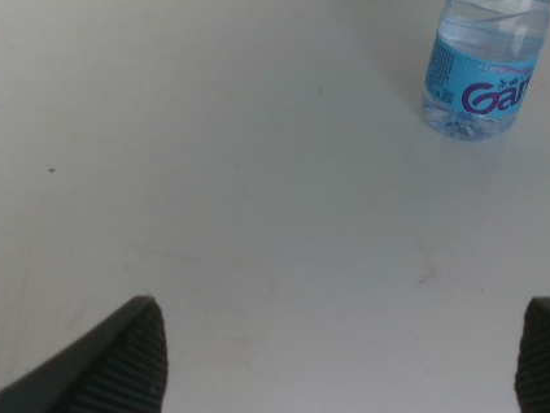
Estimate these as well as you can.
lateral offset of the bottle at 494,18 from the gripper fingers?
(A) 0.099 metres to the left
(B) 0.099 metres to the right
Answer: B
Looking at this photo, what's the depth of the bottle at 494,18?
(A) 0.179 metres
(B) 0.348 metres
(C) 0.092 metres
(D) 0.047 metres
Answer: B
